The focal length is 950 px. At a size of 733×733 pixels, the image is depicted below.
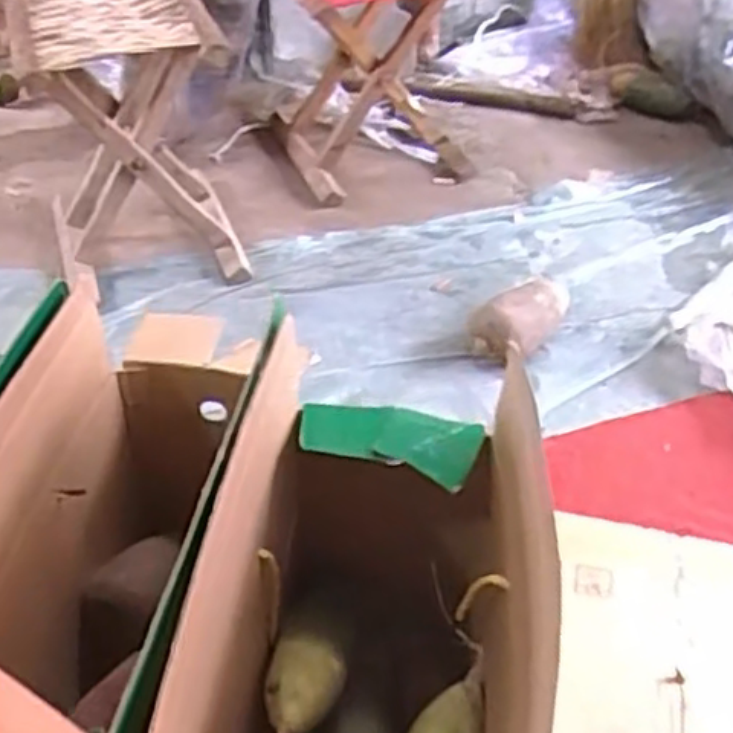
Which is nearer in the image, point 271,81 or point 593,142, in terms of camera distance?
point 593,142

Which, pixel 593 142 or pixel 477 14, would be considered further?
pixel 477 14

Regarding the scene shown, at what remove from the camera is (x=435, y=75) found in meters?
1.797

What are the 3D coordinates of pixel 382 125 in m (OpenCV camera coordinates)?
(0.028, -0.427, 1.677)

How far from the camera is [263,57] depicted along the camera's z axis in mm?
1852

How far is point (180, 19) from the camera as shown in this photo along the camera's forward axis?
3.900 ft

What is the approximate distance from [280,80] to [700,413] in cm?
110.2

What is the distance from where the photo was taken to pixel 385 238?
138.1cm

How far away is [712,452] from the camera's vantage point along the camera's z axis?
105.3 cm

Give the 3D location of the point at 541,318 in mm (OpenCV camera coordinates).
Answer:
(213, -59, 1170)

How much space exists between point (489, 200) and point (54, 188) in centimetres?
71.7

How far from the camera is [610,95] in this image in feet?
5.730

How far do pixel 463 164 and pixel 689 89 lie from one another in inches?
18.31

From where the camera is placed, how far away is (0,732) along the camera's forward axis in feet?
0.999

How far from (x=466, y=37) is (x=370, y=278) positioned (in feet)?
2.698

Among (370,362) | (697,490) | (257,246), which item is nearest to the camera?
(697,490)

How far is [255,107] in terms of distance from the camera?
1753mm

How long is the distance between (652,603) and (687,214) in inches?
29.21

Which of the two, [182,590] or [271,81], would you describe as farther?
[271,81]

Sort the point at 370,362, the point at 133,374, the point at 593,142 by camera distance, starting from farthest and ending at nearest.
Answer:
the point at 593,142, the point at 370,362, the point at 133,374

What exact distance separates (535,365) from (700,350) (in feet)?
0.623

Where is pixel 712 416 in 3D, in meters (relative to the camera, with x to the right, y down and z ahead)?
(0.387, 0.055, 1.090)

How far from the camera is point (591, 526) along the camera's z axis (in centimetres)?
94.6
